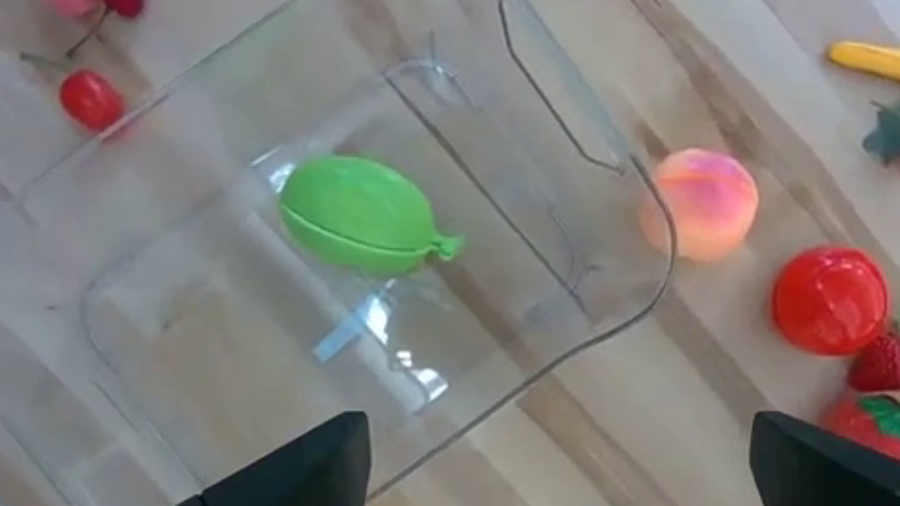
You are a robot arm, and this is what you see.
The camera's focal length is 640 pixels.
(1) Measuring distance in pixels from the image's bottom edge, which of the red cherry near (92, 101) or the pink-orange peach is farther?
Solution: the red cherry
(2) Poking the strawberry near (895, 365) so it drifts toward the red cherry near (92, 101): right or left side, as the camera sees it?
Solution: right
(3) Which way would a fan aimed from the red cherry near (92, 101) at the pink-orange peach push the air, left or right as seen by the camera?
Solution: right
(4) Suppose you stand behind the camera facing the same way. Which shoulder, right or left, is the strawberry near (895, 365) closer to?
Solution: right
